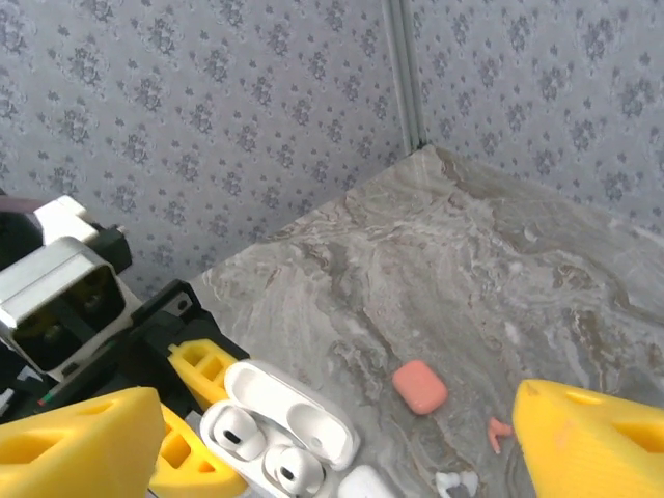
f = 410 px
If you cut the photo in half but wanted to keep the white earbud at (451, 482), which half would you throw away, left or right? Left
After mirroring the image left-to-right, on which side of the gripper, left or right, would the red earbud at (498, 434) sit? Left
